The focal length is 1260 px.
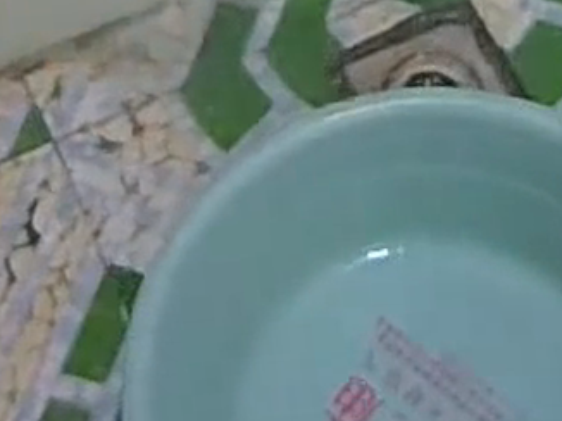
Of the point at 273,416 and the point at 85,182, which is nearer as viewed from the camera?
the point at 273,416

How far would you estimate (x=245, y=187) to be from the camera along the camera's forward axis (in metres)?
0.767

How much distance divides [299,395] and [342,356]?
0.039 metres

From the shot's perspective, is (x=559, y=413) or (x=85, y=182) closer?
(x=559, y=413)

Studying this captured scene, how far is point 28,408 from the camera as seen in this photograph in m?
0.829

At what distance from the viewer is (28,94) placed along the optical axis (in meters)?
0.919

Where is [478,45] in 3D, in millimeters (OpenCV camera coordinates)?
(143, -119, 908)

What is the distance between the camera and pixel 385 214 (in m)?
0.810

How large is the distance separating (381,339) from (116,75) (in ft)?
0.935

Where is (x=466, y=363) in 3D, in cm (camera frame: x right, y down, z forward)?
(12.2, 10.0, 81.7)

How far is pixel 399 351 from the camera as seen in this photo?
2.685ft

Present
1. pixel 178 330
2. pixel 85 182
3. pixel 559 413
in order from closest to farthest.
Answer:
1. pixel 178 330
2. pixel 559 413
3. pixel 85 182

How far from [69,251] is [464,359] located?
277 mm

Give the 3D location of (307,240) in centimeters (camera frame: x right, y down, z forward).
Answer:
(1.7, 1.9, 80.4)

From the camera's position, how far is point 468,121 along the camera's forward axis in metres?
0.777

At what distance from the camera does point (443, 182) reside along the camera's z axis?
2.622ft

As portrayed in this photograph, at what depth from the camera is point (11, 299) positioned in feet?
2.807

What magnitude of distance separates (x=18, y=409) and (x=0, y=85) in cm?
24.4

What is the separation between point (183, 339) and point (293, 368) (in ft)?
0.317

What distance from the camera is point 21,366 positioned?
33.04 inches

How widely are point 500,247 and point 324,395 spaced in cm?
15.1

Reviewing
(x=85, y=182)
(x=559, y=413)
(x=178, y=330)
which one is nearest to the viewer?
(x=178, y=330)
